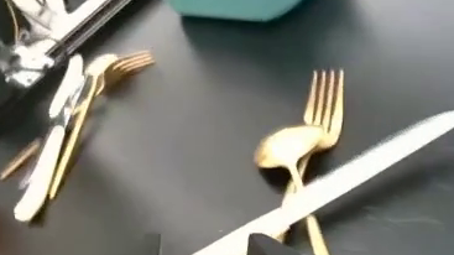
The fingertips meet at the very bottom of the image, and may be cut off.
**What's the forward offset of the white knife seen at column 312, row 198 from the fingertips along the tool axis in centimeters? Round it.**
12

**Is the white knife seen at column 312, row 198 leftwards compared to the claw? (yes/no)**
no

